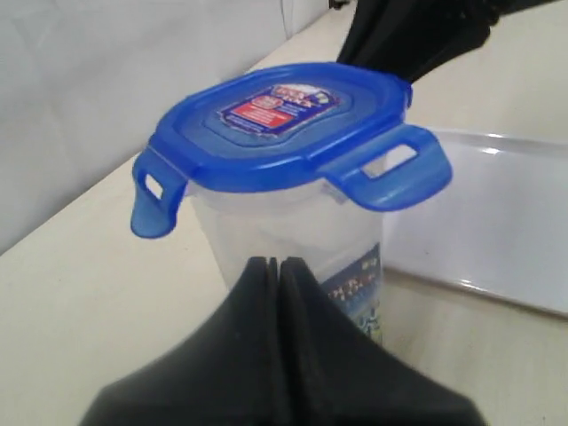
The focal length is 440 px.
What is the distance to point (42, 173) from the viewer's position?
43.3cm

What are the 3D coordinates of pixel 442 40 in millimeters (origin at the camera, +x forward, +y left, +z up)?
(212, -77, 73)

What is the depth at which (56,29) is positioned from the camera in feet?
1.390

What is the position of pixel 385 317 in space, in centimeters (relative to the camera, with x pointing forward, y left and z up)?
(28.5, -6.7, -8.1)

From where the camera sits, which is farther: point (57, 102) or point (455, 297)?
point (57, 102)

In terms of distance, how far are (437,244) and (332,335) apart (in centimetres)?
27.3

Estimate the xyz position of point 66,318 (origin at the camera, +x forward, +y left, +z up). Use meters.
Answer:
(0.324, 0.159, -0.092)

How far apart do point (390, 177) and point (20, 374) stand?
289 millimetres

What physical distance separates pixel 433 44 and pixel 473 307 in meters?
0.166

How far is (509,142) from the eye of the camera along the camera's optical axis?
0.414 m

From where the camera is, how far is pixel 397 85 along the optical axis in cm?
15.1

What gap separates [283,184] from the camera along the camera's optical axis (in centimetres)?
12.5

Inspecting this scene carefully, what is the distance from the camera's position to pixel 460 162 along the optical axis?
0.405 meters

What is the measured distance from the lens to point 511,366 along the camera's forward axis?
0.803ft

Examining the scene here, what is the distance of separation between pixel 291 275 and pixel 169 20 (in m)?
0.518

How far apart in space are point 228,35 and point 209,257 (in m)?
0.411

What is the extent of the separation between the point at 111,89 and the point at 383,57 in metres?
0.359

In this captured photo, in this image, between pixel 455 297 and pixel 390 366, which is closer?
pixel 390 366

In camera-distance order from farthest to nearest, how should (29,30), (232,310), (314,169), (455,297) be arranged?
(29,30), (455,297), (314,169), (232,310)

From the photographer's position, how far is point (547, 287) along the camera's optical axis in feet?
0.924

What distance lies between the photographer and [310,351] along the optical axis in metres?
0.071

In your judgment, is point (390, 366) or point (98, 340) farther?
point (98, 340)

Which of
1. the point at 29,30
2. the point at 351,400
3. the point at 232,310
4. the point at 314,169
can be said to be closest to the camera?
the point at 351,400
